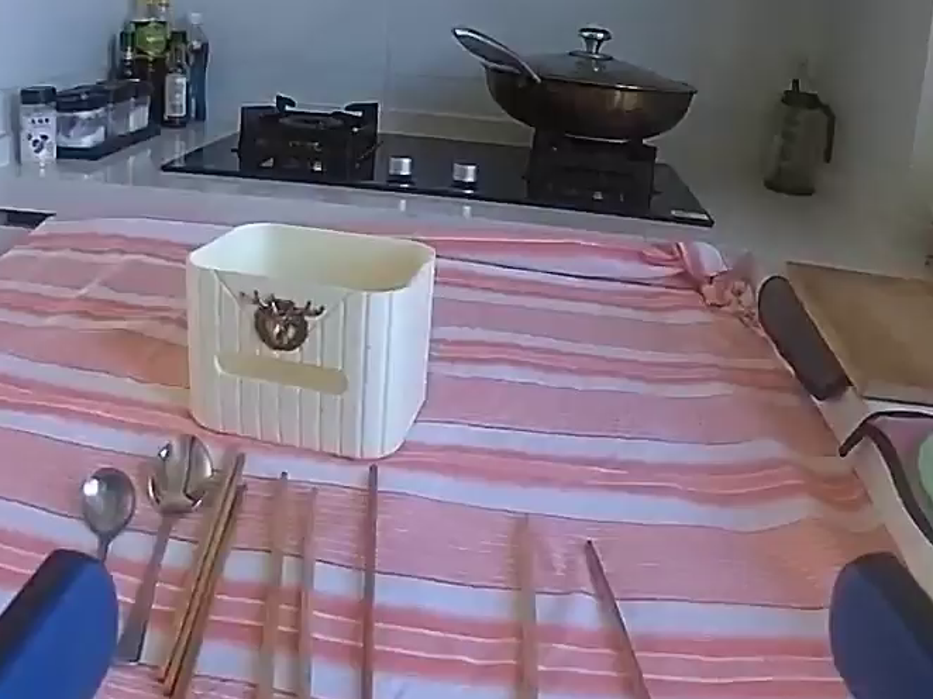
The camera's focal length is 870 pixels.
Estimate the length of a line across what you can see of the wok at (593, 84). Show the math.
Physical size ~ 29.5 cm
Opposite edges: (488, 84), (688, 84)
Size in pixels = 688 - 488 = 200 px
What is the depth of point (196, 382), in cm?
60.3
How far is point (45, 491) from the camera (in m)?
0.503
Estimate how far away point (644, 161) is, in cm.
122.5
